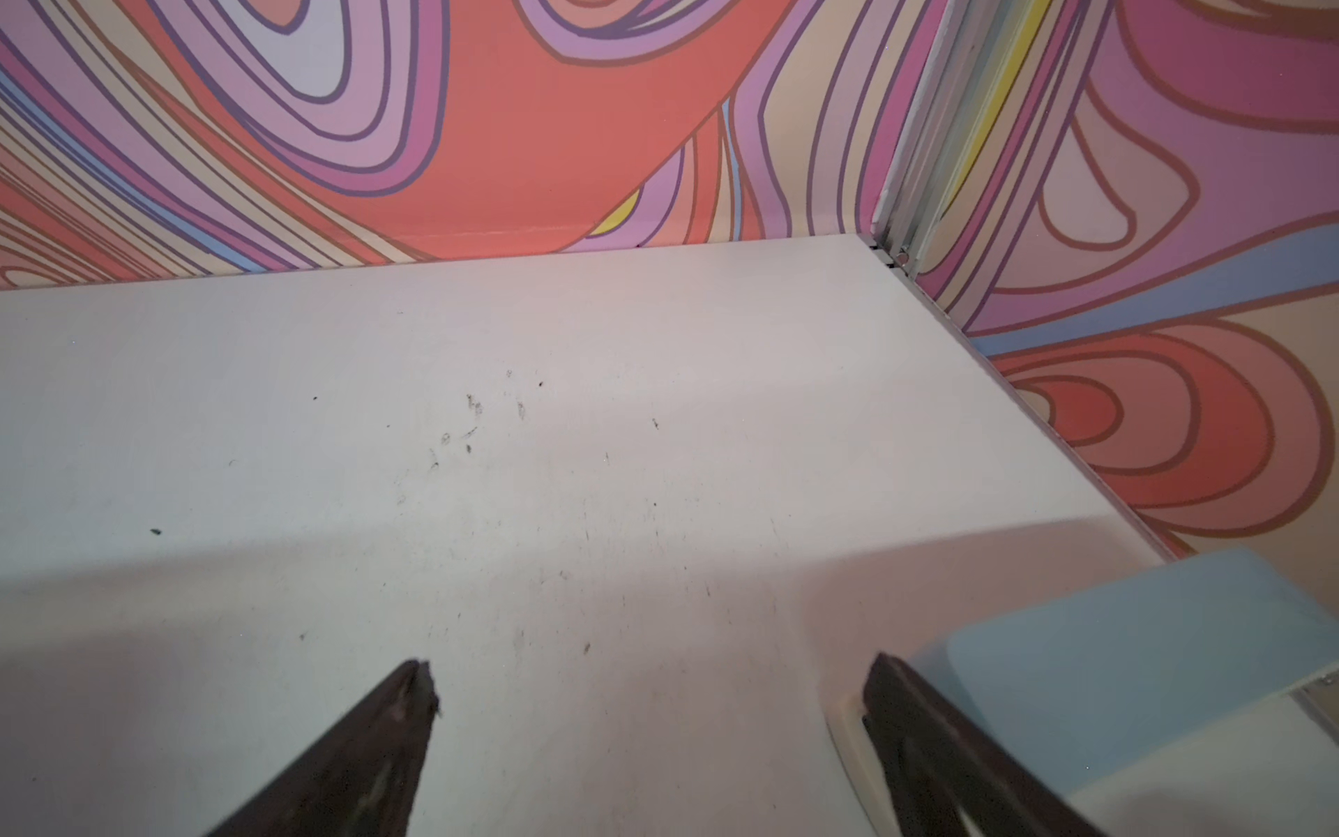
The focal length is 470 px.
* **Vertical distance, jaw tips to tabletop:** 8 cm
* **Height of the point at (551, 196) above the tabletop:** 3 cm
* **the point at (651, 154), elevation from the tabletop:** 5 cm
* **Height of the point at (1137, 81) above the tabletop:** 12 cm
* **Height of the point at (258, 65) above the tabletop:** 11 cm
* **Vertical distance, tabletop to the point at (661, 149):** 6 cm
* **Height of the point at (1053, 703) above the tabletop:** 6 cm
